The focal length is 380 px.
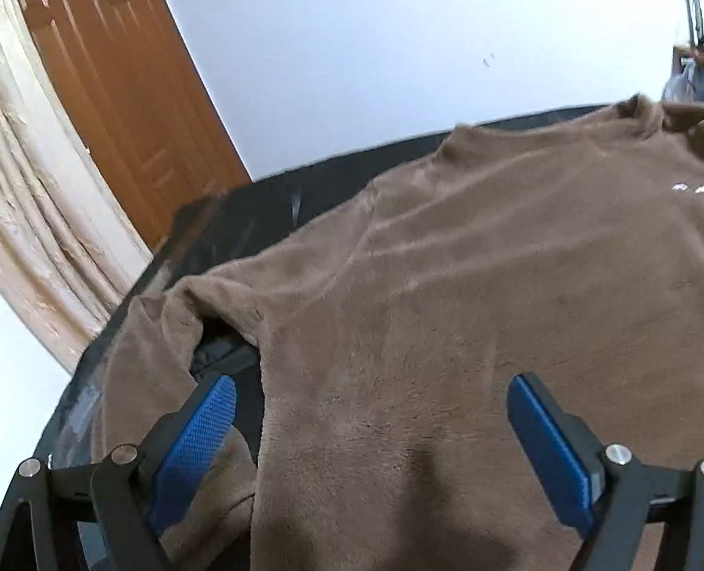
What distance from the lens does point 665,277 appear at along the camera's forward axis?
0.577 ft

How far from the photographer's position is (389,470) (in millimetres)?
159

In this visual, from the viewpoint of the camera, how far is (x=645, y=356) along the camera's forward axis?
0.481ft

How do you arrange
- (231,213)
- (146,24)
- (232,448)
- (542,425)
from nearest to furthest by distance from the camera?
(542,425) → (232,448) → (231,213) → (146,24)

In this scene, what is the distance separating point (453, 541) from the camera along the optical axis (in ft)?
0.412

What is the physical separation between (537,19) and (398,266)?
1.474 metres

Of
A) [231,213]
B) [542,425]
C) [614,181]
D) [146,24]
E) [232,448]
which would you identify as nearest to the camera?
[542,425]

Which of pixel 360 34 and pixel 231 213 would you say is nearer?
pixel 231 213

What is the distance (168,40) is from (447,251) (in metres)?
1.765

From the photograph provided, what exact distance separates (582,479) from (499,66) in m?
1.598

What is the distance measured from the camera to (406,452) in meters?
0.164

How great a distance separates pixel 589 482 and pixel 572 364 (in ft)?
0.381

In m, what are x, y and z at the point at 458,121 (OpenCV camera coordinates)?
(0.450, -0.698, 1.450)

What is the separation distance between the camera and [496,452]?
5.78 inches

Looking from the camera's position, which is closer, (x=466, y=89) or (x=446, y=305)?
(x=446, y=305)

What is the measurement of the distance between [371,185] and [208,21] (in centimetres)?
159.8

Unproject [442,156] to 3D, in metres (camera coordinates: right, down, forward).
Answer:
(0.092, -0.132, 0.361)

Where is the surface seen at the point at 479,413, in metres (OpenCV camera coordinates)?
(0.060, 0.062, 0.164)

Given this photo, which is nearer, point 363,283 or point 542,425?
point 542,425

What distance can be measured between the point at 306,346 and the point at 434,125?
1.494m

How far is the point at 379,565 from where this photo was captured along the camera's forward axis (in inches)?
4.99

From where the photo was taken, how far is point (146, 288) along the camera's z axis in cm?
43.4

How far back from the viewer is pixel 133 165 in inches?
45.67
